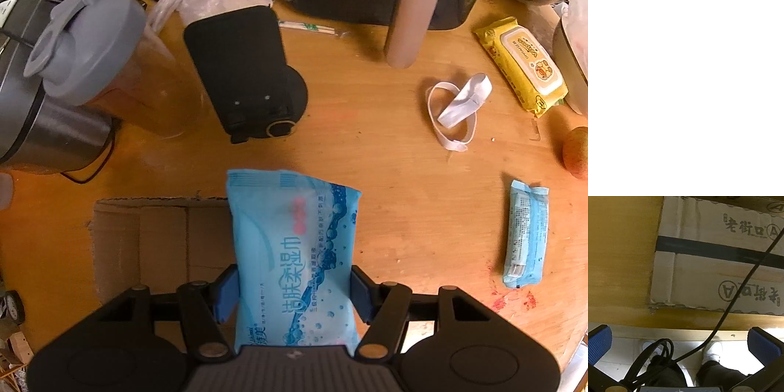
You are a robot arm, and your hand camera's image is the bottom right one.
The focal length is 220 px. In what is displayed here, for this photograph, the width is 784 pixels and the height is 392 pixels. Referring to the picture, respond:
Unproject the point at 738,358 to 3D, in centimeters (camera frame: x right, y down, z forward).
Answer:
(27.5, 33.7, 105.8)

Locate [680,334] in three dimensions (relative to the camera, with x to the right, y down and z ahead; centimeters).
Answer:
(-0.8, 5.9, 30.7)

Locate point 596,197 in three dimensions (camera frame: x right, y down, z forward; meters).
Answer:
(-0.146, -0.155, 0.303)

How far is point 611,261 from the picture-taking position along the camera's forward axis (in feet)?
0.977

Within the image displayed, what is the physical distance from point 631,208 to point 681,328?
0.651ft

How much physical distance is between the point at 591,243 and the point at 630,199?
9.5 cm

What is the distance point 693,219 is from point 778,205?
5.54 inches

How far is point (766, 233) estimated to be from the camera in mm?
246

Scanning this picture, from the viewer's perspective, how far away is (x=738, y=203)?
28.2 cm

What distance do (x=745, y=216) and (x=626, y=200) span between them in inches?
7.45

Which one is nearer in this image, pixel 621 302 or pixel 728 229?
pixel 728 229

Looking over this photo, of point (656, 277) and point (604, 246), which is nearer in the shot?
point (656, 277)

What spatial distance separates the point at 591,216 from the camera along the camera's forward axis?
29.9cm

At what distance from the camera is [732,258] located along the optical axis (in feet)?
0.770

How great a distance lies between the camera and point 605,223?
301mm

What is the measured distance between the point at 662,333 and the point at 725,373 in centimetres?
58.8

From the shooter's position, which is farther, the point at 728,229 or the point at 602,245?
the point at 602,245

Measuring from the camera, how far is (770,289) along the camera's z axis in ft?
0.787

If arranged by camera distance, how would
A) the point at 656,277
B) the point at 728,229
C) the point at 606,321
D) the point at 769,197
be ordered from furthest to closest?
the point at 769,197, the point at 606,321, the point at 728,229, the point at 656,277

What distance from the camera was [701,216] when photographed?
9.20 inches

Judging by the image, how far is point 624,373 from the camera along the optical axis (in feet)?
3.163

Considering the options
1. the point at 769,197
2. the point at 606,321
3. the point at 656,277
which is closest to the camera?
the point at 656,277
